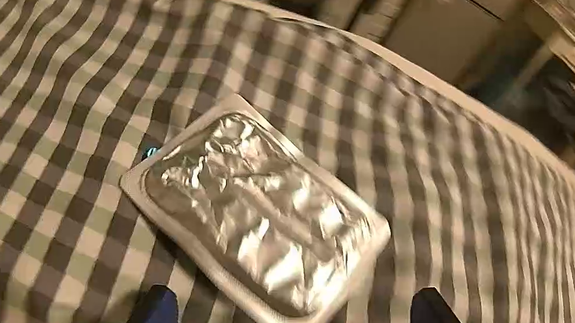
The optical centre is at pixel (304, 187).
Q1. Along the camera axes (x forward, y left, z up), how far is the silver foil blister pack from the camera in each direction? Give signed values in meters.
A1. 0.148, 0.014, -0.008

